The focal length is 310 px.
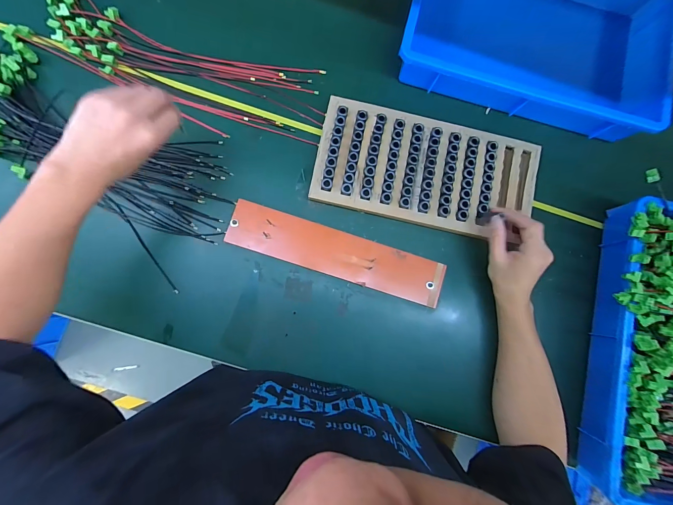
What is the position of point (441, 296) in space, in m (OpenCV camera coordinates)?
(0.166, 0.069, 0.489)

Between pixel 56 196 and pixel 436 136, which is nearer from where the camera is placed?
pixel 56 196

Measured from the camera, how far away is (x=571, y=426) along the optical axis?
495 millimetres

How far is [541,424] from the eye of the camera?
43.2 centimetres

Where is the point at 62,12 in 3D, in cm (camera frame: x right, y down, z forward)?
(-42.5, -37.2, 48.0)

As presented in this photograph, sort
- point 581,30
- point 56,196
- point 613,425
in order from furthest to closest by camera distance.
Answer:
1. point 581,30
2. point 613,425
3. point 56,196

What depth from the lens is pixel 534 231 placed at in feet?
1.362

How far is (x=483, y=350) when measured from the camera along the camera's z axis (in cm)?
48.0

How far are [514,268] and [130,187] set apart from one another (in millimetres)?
577

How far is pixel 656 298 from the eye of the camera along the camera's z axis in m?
0.423

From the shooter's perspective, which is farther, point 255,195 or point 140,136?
point 255,195

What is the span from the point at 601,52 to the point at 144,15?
2.606 ft

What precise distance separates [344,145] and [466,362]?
15.33 inches

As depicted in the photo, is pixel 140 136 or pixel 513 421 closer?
pixel 140 136

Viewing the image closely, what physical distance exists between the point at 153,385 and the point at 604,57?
1445 millimetres

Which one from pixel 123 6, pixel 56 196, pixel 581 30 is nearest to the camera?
pixel 56 196

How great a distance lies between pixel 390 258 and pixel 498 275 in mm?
159

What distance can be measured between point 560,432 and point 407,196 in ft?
1.275

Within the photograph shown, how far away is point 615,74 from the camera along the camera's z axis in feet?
1.753

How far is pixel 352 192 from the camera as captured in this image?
1.566 feet

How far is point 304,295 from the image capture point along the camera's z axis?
479 mm

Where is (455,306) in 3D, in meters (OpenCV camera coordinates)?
(0.186, 0.084, 0.485)

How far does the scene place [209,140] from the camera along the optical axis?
1.607 ft
